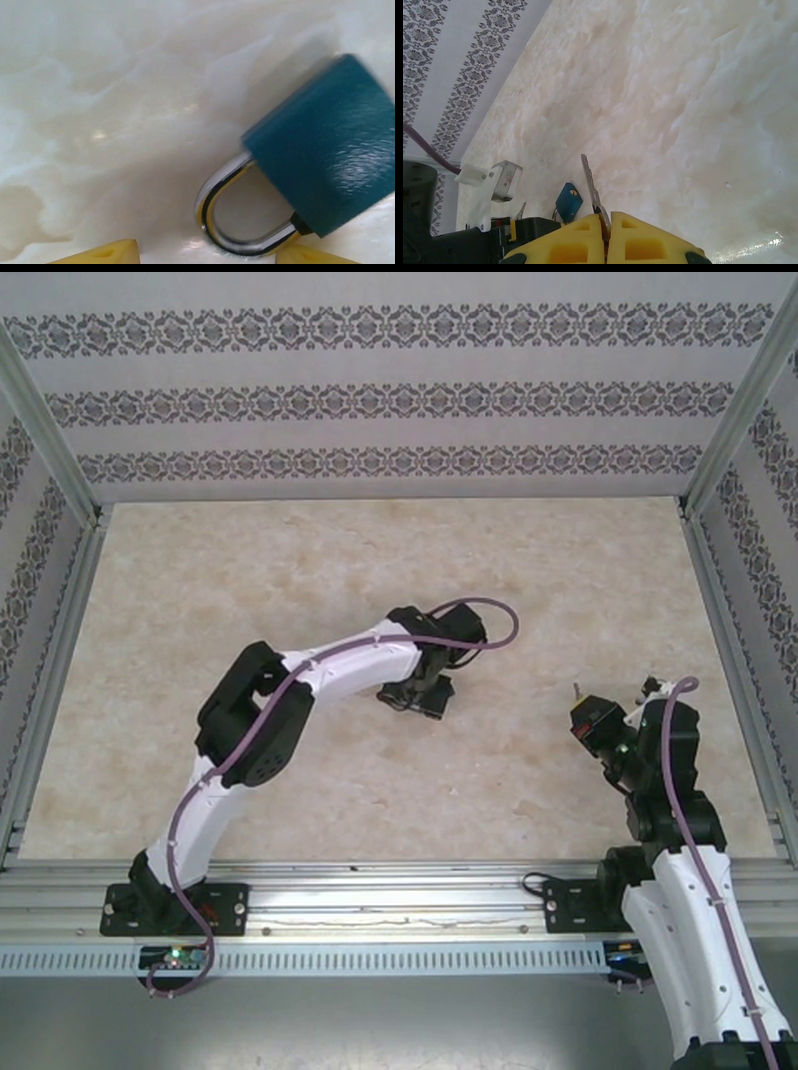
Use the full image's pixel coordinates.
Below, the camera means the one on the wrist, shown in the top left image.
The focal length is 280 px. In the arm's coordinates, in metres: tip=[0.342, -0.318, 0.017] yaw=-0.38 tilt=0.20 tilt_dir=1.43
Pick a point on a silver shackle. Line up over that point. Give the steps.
Silver shackle: pixel (228, 215)
Where the gripper would land: (207, 252)
Offset right in the picture ≈ 0.007 m
Offset up in the picture ≈ 0.015 m
Picture right, in the arm's axes = (cos(yaw), sin(yaw)) = (cos(-0.38), sin(-0.38)) = (0.929, -0.371)
Picture up, in the arm's axes = (-sin(yaw), cos(yaw)) = (0.371, 0.929)
Move = offset right × picture right + offset up × picture up = 0.007 × (0.929, -0.371) + 0.015 × (0.371, 0.929) = (0.012, 0.011) m
New position = tip + move = (0.342, -0.318) + (0.012, 0.011) = (0.354, -0.307) m
Length of the move = √(0.012² + 0.011²) = 0.016 m
Lined up already (within 0.02 m)? 0.016 < 0.02, so yes
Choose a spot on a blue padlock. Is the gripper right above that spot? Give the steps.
Blue padlock: pixel (337, 148)
Where the gripper would land: (207, 252)
Offset right in the picture ≈ 0.032 m
Offset up in the picture ≈ 0.042 m
Picture right, in the arm's axes = (cos(yaw), sin(yaw)) = (cos(-0.38), sin(-0.38)) = (0.929, -0.371)
Picture up, in the arm's axes = (-sin(yaw), cos(yaw)) = (0.371, 0.929)
Move = offset right × picture right + offset up × picture up = 0.032 × (0.929, -0.371) + 0.042 × (0.371, 0.929) = (0.045, 0.027) m
New position = tip + move = (0.342, -0.318) + (0.045, 0.027) = (0.387, -0.291) m
Length of the move = √(0.045² + 0.027²) = 0.052 m
Lined up (within 0.02 m)? 0.052 ≥ 0.02, so no
